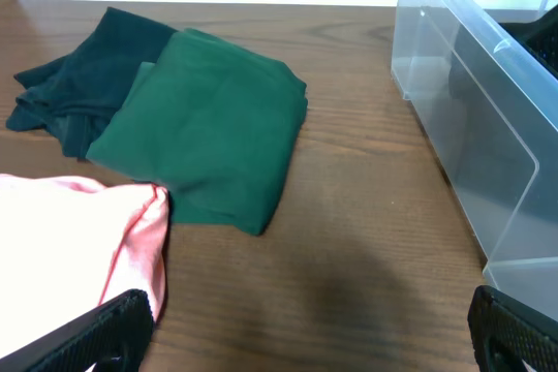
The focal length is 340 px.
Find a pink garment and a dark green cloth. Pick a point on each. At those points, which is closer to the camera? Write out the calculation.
Pink garment: at (66, 233), depth ≈ 20.1 cm
Dark green cloth: at (199, 135), depth ≈ 23.8 cm
Compare the depths: 20.1 < 23.8
Answer: pink garment
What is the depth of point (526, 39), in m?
0.322
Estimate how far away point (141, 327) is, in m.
0.091
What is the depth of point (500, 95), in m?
0.169
